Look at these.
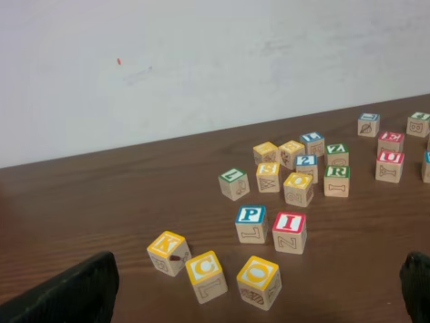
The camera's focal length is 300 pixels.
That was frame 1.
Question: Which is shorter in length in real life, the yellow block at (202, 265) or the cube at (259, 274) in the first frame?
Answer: the yellow block

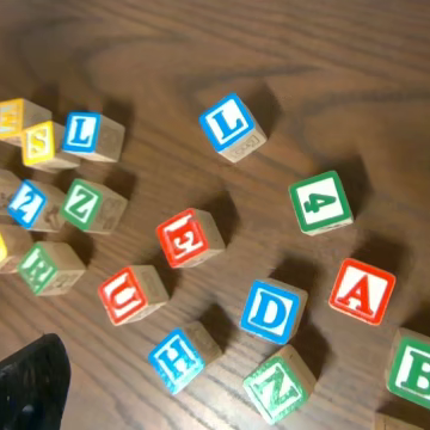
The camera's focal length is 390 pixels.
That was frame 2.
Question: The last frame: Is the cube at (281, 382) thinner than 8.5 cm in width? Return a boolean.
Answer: true

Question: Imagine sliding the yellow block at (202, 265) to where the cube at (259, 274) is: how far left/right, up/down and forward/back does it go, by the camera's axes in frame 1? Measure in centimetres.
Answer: right: 5.3 cm, down: 0.2 cm, back: 1.7 cm

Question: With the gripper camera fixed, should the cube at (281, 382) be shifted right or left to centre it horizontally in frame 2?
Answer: left

